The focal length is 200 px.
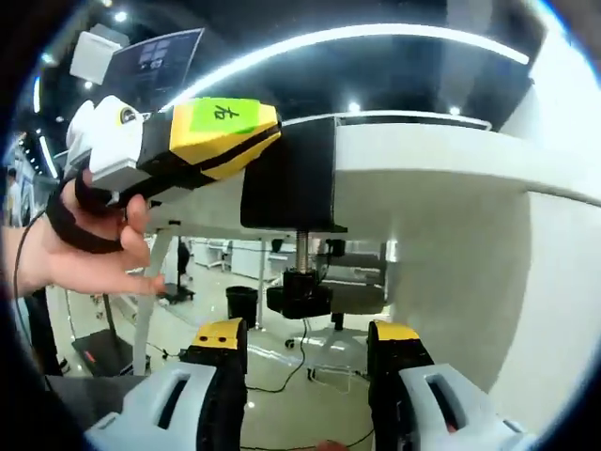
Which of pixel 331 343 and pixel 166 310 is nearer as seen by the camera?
pixel 331 343

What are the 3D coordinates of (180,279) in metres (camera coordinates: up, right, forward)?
(-0.525, -1.275, 1.603)

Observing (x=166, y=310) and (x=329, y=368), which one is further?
(x=166, y=310)

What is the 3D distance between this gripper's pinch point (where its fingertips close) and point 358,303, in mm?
852

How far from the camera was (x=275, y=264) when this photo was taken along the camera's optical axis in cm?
227.0

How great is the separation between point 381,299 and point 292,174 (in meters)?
0.98

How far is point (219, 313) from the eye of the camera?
1433 millimetres

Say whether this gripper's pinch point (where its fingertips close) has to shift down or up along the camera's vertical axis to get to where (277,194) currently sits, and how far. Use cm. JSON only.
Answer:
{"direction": "up", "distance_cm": 7.0}

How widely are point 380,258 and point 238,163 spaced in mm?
1160

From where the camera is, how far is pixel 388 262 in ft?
3.50

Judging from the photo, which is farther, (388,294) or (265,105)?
(388,294)

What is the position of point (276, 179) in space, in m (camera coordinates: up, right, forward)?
(0.022, -0.015, 0.089)

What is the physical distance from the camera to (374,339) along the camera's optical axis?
3.11 inches

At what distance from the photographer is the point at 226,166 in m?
0.09

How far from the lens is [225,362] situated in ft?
0.20

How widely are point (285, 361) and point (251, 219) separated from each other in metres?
1.12

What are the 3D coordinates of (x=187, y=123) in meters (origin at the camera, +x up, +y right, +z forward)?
(0.042, -0.050, 0.061)

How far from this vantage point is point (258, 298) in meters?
1.26

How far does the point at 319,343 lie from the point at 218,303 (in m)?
1.10

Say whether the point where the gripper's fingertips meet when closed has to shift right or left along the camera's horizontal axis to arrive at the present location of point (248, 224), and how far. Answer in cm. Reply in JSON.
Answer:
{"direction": "left", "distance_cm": 4.2}

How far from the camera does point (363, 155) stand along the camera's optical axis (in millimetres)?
80

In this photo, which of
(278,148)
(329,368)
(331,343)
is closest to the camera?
(278,148)

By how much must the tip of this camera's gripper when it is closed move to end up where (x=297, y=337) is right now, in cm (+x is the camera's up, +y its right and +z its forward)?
(-68.2, -9.4, 103.4)

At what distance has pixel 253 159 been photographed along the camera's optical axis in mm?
95

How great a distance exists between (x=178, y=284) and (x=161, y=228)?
4.648 feet

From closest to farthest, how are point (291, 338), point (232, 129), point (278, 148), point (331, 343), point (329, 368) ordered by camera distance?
point (232, 129), point (278, 148), point (329, 368), point (331, 343), point (291, 338)

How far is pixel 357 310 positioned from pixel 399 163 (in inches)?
35.02
